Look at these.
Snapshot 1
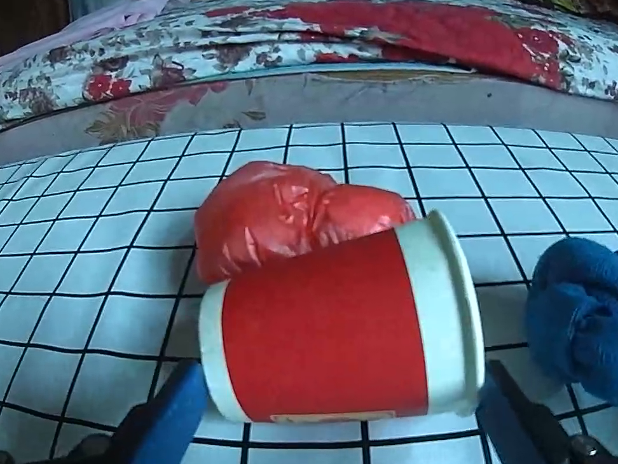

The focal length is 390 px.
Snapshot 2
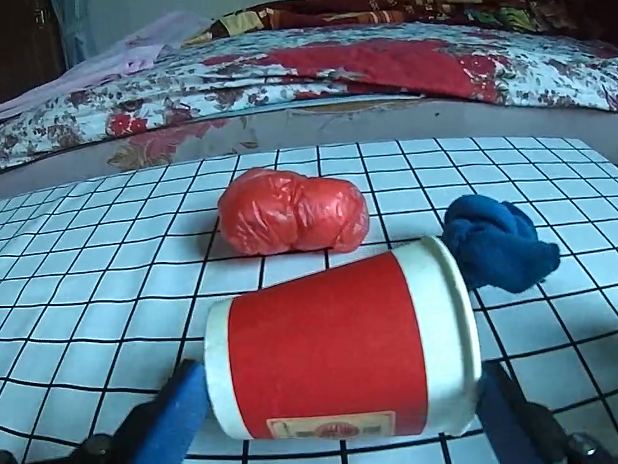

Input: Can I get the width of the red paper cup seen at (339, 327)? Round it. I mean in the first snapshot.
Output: Approximately 5 centimeters.
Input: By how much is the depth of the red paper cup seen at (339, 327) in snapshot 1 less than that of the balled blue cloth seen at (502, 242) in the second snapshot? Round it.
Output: 9 centimeters.
